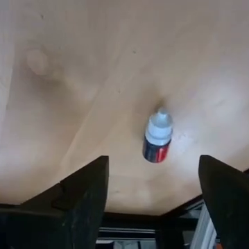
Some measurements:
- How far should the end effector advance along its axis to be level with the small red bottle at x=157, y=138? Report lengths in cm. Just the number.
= 4
